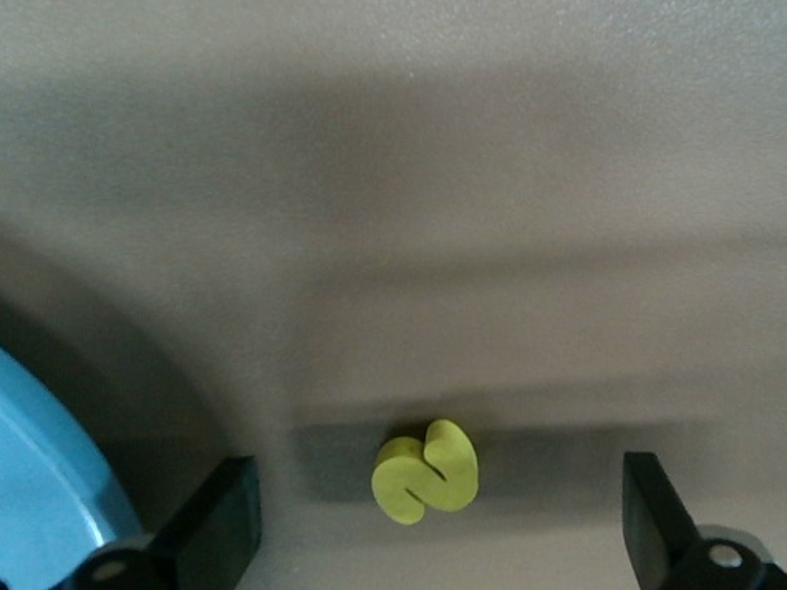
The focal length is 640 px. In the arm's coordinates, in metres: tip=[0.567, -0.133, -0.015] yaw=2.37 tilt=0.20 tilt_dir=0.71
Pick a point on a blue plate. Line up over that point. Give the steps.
Blue plate: pixel (15, 486)
Going straight down, the gripper lands at: (443, 468)
Error right in the image ≈ -0.098 m
Error up in the image ≈ 0.008 m, ignoring height (the point only appears below the landing spot because of the viewpoint)
Image right, in the arm's axes = (cos(yaw), sin(yaw)) = (cos(2.37), sin(2.37)) = (-0.717, 0.697)
Image up, in the arm's axes = (-sin(yaw), cos(yaw)) = (-0.697, -0.717)
Move = error right · image right + error up · image up = -0.098 · (-0.717, 0.697) + 0.008 · (-0.697, -0.717) = (0.065, -0.074) m
Goal = tip + move = (0.567, -0.133) + (0.065, -0.074) = (0.632, -0.207) m
Length of the move = √(0.065² + (-0.074)²) = 0.098 m
Lined up already (within 0.02 m)? 0.098 ≥ 0.02, so no
